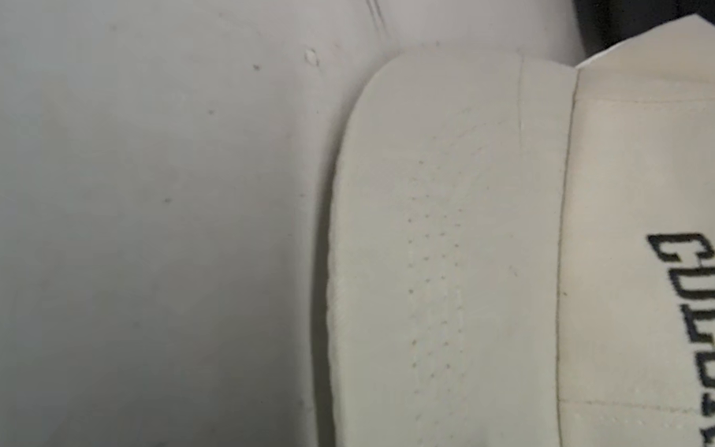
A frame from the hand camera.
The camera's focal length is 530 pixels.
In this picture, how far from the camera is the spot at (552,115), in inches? I'd say 6.5 in.
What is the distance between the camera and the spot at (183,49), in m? 0.096 m.
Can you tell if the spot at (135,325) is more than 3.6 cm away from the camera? Yes
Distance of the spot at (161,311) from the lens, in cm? The spot at (161,311) sits about 9.1 cm away.
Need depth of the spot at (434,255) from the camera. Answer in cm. The depth is 12.0 cm.
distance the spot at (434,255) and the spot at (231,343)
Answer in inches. Close to 1.9 in.
